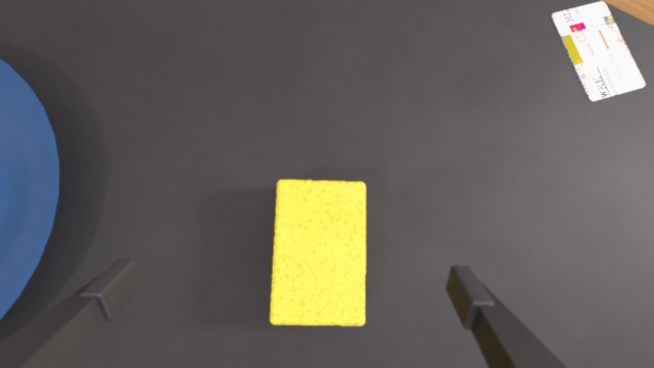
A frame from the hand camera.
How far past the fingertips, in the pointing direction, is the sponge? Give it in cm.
about 6.4 centimetres
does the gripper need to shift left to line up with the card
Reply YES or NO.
NO
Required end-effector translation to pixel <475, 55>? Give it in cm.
13.6 centimetres right / 6.8 centimetres up / 19.3 centimetres forward
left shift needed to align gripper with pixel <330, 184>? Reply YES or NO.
NO
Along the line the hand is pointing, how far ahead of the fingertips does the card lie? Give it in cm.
about 20.2 centimetres
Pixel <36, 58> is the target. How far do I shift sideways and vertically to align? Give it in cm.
22.5 centimetres left / 6.6 centimetres up
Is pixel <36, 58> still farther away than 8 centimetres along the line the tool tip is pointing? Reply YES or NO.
YES
